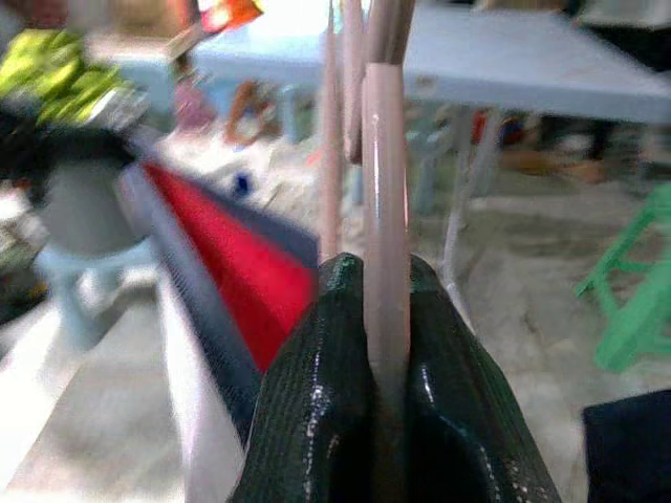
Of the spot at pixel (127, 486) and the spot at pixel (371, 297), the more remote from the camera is the spot at pixel (127, 486).
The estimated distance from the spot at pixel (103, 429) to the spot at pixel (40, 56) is 77.8 cm.
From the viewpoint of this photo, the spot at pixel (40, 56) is 79.7 cm away.
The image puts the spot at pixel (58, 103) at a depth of 79.7 cm.
